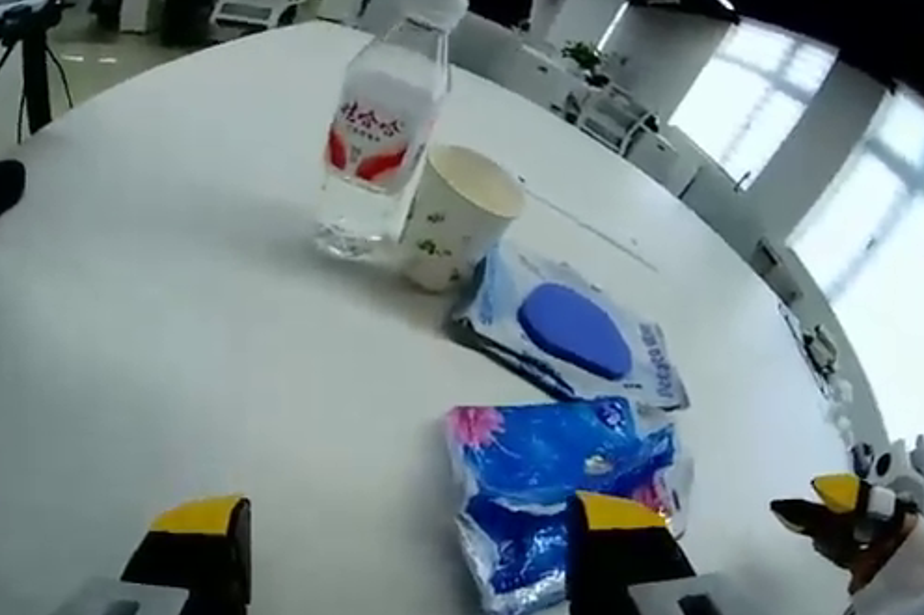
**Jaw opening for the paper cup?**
5.5 cm

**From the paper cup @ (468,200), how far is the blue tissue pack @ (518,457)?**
13.6 cm

